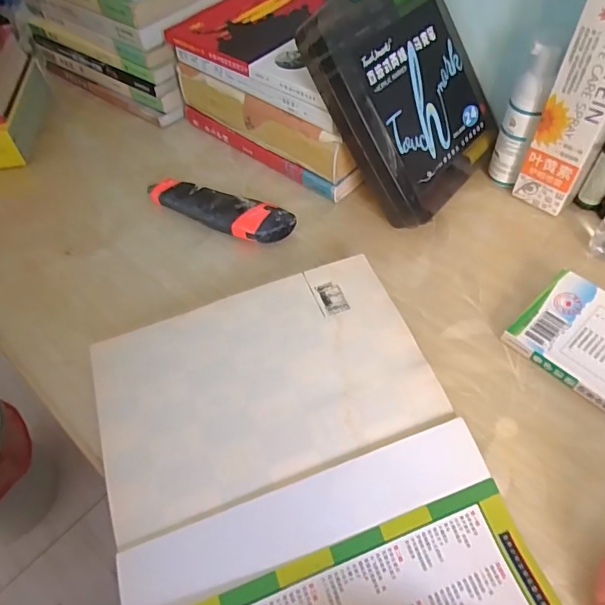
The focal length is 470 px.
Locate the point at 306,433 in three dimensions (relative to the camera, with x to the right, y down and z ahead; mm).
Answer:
(2, 79, 285)

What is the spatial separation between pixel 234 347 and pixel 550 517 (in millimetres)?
214

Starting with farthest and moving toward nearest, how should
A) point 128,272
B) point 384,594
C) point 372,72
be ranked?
1. point 128,272
2. point 372,72
3. point 384,594

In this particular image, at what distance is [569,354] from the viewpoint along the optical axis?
31.6 cm

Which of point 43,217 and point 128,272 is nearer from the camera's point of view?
point 128,272

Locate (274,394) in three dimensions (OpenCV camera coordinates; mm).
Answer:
(-17, 57, 296)

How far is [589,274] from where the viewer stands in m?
0.374

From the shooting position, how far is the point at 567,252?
386mm

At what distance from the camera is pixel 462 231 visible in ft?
1.339

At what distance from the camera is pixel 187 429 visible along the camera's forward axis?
0.929 feet

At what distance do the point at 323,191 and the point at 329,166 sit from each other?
0.103 ft

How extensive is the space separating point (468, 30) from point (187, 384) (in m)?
0.373

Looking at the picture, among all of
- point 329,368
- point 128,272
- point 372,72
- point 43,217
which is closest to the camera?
point 329,368

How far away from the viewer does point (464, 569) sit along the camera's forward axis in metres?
0.253

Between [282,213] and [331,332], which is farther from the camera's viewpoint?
[282,213]

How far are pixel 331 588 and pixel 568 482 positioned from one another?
155 millimetres

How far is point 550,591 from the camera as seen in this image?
0.249 metres

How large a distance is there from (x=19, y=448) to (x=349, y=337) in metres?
0.751

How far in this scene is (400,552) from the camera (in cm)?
25.4

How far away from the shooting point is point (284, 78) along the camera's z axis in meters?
0.390

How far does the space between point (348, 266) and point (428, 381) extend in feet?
0.345

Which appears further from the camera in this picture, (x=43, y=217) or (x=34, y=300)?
(x=43, y=217)

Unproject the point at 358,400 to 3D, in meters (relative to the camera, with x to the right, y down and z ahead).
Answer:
(0.035, 0.062, 0.297)
